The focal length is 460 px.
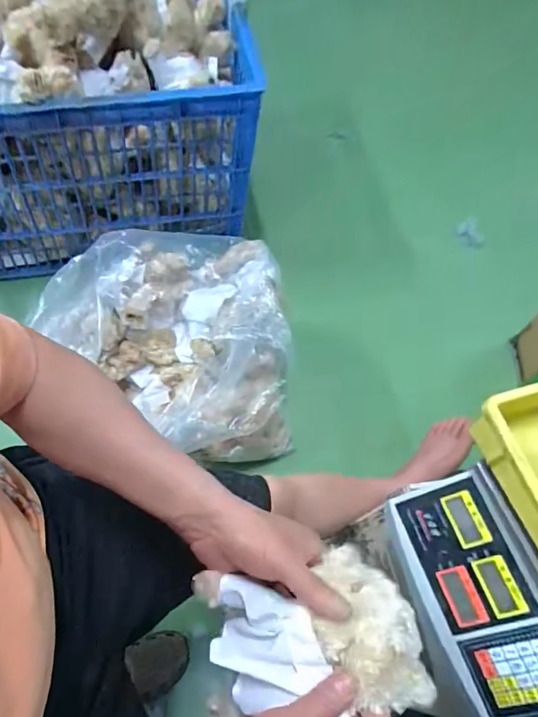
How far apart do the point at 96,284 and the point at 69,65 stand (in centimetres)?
40.9

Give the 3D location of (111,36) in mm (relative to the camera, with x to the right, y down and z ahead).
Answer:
(-349, -659, 1076)

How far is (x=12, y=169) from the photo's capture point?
999mm

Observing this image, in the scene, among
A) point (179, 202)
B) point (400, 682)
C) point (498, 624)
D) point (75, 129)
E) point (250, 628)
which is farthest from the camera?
point (179, 202)

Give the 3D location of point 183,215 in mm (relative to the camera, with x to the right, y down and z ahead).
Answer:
(-238, -353, 1261)

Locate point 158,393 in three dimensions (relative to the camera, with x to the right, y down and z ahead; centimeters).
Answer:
(-23.7, 7.8, 93.5)

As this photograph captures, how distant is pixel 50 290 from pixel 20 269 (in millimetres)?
428

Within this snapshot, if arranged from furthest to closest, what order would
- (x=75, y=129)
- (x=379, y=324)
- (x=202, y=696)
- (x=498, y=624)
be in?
(x=379, y=324) → (x=75, y=129) → (x=202, y=696) → (x=498, y=624)

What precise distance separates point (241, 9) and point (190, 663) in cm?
138.1

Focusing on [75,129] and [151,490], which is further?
[75,129]

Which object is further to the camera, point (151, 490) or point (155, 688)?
point (155, 688)

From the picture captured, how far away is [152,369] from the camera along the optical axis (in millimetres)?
988

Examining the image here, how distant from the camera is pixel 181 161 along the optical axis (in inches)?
45.07

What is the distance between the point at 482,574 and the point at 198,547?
13.62 inches

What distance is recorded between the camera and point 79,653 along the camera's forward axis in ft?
1.463

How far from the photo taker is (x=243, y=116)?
1061 mm

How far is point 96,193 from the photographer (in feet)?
3.600

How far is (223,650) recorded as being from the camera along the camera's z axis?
13.29 inches

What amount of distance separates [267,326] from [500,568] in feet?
1.767

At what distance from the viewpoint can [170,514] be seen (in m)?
0.361

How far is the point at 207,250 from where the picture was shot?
996mm

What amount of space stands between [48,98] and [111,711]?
3.326ft

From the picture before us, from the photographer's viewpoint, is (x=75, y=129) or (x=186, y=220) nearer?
(x=75, y=129)
